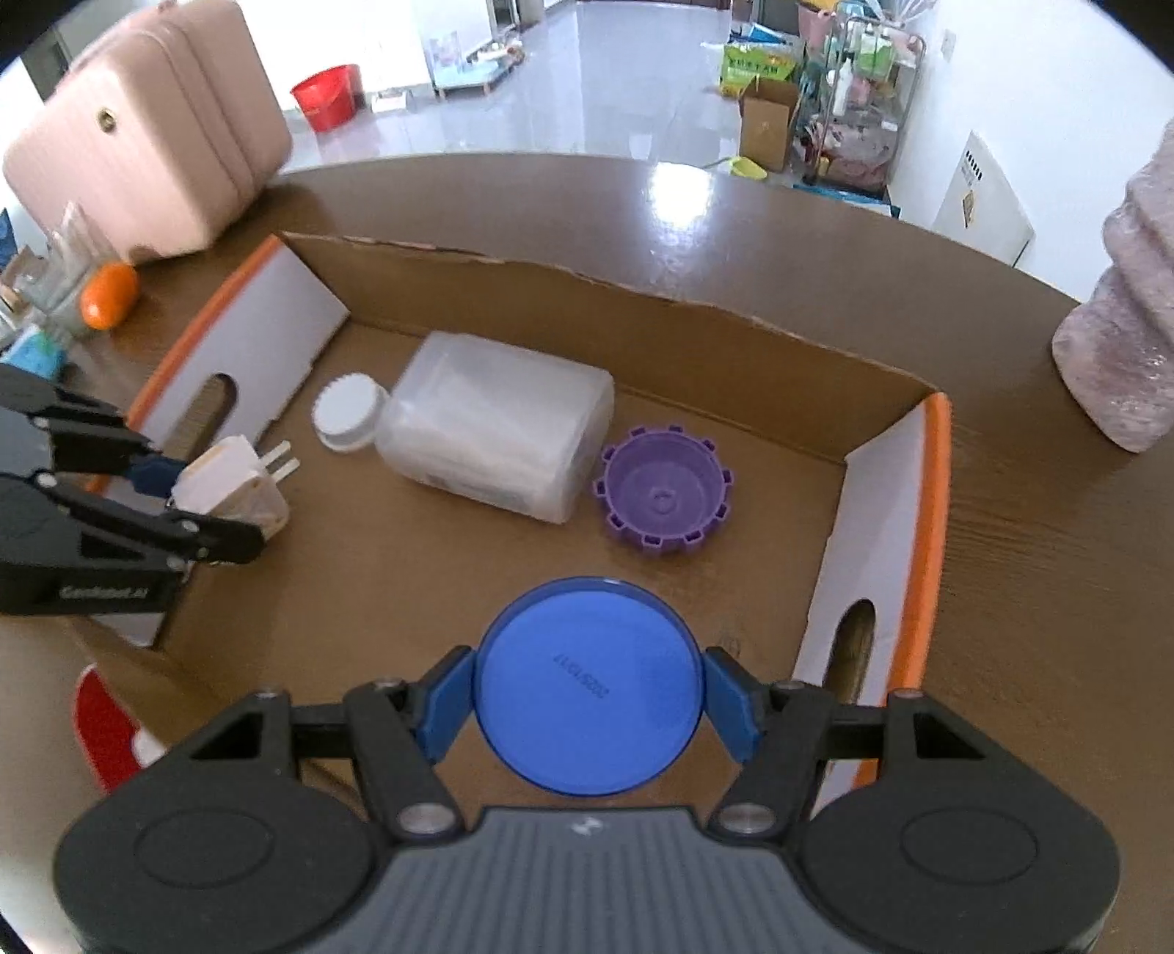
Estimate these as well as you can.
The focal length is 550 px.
(1) the purple lid located at (662, 488) how wide
Measure in centimeters. Digits only.
Solution: 5.3
(2) Measure the straight-line distance from the blue lid located at (588, 690) to the purple lid located at (662, 488). Measure in centimeters. Digits only.
Solution: 10.4
